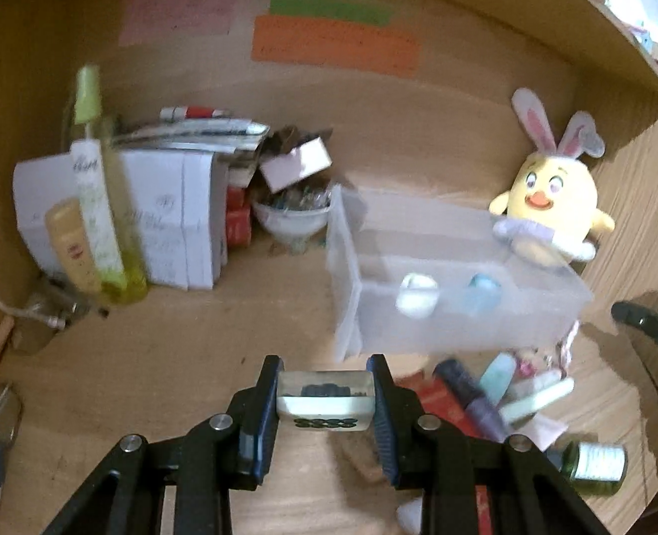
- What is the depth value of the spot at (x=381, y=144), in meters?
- 0.392 m
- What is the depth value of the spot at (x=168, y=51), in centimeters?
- 26.6 cm
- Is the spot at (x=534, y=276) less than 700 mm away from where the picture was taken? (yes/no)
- Yes
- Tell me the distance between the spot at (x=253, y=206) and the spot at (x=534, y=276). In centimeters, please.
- 34.6 cm
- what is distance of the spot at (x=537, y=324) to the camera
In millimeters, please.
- 240 mm
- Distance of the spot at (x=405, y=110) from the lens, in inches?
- 14.5 in
